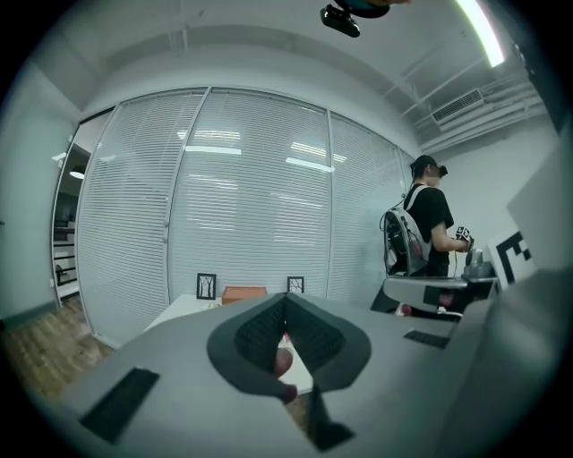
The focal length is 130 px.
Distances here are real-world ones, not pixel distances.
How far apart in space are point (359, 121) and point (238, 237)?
165.7cm

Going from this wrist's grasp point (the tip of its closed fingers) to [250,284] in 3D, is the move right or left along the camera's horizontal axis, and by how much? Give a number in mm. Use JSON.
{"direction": "left", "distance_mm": 232}

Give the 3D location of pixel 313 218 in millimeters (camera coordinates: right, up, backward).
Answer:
(185, 58, -916)

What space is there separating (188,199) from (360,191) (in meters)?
1.280

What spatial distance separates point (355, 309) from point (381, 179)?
1513 mm

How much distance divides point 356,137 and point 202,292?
1.803m

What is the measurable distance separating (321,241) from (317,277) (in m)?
0.259

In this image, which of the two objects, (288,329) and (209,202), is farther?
(209,202)

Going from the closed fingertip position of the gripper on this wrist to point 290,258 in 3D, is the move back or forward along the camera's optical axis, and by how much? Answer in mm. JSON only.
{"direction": "forward", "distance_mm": 745}

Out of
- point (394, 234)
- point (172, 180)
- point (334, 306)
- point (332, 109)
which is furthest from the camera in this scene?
point (332, 109)

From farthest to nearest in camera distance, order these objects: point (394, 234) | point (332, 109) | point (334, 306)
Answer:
point (332, 109) > point (394, 234) > point (334, 306)

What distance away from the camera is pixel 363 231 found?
1034mm

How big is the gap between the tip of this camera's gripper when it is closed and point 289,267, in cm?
76.8

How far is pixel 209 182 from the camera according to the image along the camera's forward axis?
29.59 inches

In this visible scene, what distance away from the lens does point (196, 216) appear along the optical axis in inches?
28.42

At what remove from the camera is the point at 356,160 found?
1081 millimetres

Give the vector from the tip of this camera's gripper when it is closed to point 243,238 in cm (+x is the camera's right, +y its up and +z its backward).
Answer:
(-27.0, -1.5, -67.7)

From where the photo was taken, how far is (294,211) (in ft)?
2.895

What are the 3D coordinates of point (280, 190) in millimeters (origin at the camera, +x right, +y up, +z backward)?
(-41, 243, -869)

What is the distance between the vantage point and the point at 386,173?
3.908ft

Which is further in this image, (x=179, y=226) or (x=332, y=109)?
(x=332, y=109)

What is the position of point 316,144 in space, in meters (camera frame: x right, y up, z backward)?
(0.237, 0.663, -0.973)

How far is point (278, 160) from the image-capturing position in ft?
2.886

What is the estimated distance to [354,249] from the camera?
0.994m

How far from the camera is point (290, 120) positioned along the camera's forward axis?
933 mm

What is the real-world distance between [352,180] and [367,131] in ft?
2.489

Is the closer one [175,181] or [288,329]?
[288,329]
